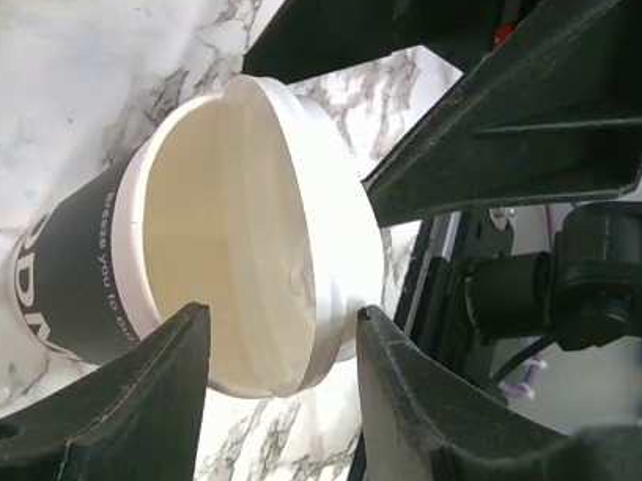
Along the viewing direction, how far away is the white lid located at (301, 225), in centimetres? No need to be exact. Leave out the unit.
14
Sighting down the gripper, is the white lid located at (301, 225) within 3.5 cm of that line? (yes/no)
Yes.
